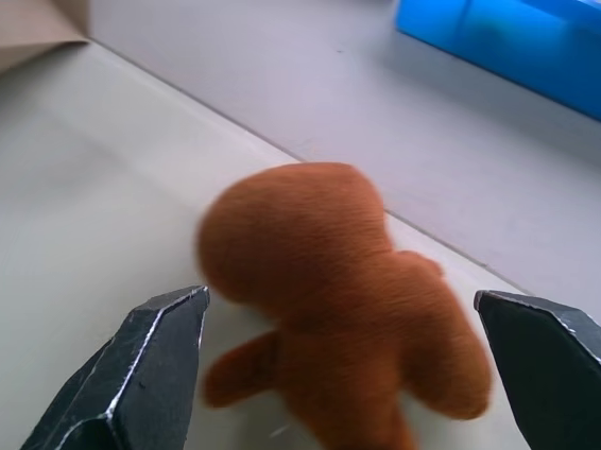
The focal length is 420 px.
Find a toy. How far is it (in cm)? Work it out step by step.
Pixel: (337, 308)
Edge pixels: (207, 211), (400, 404)
Size in pixels = √((400 - 207)² + (404 - 211)²) = 273 px
True size ≈ 8.1 cm
Depth = focal length · true size / size in pixels = 420 · 8.1 / 273 = 12.5 cm
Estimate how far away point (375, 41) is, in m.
0.263
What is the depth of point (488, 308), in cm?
9.9
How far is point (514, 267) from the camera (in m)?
0.180
